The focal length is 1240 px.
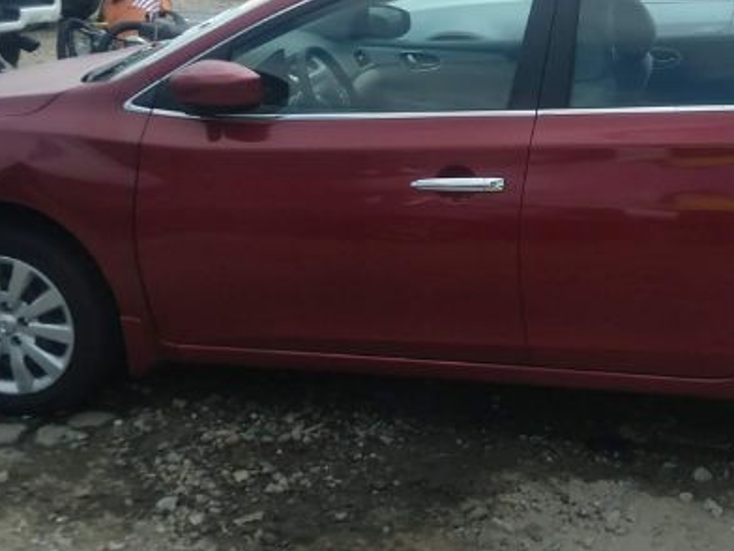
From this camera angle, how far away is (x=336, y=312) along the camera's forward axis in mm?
4052

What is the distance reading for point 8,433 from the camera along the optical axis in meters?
4.42

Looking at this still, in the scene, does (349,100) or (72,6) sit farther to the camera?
(72,6)

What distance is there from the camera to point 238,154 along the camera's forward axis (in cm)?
402

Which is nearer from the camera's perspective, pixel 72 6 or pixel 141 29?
pixel 141 29

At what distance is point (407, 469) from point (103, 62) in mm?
1979

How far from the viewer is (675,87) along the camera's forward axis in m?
3.66

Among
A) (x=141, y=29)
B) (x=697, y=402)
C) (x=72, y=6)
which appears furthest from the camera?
(x=72, y=6)

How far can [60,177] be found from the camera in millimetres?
4206

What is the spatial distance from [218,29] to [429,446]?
1555 millimetres

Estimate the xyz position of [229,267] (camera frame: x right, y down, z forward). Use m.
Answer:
(-0.44, -0.03, 4.11)

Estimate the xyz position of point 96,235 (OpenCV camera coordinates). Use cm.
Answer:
(-88, -14, 422)

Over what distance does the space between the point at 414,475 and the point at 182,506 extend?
28.0 inches

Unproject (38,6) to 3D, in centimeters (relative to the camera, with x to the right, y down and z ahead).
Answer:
(-263, -218, 1031)

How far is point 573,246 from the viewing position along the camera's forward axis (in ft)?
12.1

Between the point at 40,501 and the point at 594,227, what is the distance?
189 cm

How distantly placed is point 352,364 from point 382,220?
54 centimetres

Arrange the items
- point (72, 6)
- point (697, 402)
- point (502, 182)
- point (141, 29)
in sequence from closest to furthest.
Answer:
point (502, 182), point (697, 402), point (141, 29), point (72, 6)

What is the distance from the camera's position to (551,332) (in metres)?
3.83

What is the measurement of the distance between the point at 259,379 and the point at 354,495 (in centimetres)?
93

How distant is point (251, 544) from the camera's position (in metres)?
3.67

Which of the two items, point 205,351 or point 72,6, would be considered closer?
point 205,351

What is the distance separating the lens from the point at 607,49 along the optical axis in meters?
3.74
